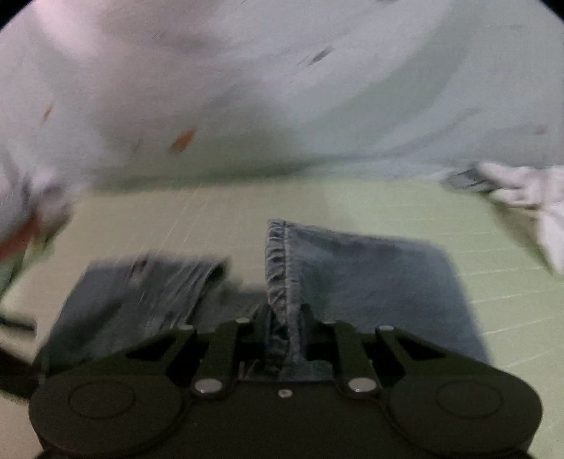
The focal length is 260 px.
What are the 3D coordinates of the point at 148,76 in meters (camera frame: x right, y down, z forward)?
(-0.169, -0.206, 0.236)

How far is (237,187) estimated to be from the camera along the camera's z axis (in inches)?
16.25

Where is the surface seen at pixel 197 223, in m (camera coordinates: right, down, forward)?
(-0.127, -0.031, 0.358)

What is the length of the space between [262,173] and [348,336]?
346 mm

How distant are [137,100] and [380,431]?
0.375m

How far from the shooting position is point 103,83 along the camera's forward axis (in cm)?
22.8

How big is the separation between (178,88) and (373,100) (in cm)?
24.6

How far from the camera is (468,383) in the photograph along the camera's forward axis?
0.046 meters

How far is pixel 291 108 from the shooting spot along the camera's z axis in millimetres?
293

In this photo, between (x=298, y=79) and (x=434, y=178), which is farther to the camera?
(x=434, y=178)

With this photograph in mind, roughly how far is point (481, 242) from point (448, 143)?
0.170 meters

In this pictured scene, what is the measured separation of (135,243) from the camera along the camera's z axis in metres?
0.335

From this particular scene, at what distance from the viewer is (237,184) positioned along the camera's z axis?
0.407 meters

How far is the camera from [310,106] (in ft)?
0.961

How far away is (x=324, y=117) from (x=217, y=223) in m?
0.203

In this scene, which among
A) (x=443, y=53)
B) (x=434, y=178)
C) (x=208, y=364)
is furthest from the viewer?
(x=434, y=178)

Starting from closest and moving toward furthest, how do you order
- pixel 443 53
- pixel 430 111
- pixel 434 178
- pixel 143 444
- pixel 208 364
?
pixel 143 444
pixel 208 364
pixel 443 53
pixel 430 111
pixel 434 178

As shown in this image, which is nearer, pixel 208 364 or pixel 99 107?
pixel 208 364

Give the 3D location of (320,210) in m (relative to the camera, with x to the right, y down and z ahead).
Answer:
(0.047, -0.049, 0.365)

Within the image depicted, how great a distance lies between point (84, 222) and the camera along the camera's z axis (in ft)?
1.260

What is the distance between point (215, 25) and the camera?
0.205m

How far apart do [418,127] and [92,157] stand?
19.84 inches
